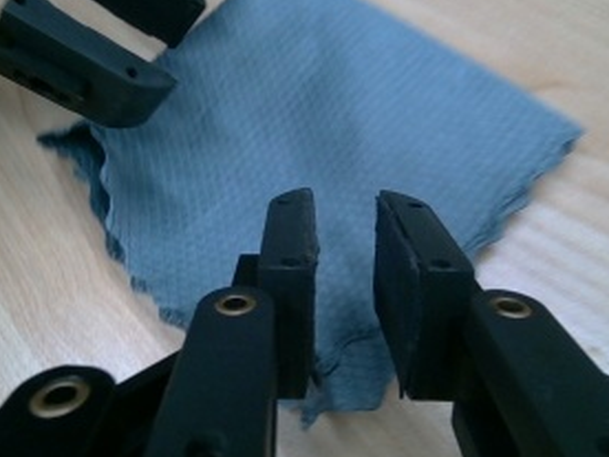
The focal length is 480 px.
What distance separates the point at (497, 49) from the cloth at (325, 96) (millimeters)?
65 mm
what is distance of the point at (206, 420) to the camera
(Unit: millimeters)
51 mm
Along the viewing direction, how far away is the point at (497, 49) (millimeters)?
166 mm
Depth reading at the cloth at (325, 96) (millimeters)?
158 mm
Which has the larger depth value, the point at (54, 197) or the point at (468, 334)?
The point at (54, 197)
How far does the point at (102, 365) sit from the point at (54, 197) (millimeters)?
61 mm
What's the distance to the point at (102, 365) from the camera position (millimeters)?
129 mm
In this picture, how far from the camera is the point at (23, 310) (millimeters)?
140 mm
